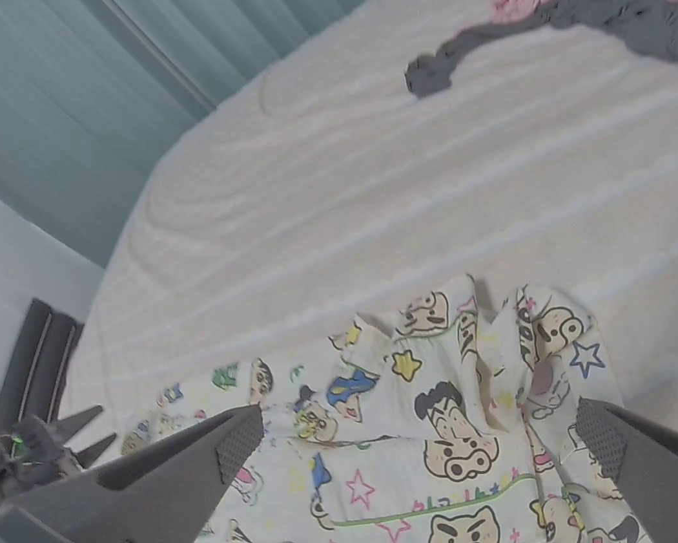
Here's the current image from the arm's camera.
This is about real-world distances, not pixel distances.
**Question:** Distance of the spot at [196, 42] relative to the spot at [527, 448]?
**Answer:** Approximately 174.8 cm

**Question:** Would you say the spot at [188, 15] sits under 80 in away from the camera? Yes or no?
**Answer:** Yes

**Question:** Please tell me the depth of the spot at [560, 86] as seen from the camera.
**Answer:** Approximately 29.5 cm

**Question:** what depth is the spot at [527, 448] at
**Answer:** Approximately 17.5 cm

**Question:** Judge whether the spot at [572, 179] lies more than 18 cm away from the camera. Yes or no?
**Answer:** Yes

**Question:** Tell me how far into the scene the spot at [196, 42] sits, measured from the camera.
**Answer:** Approximately 127.6 cm

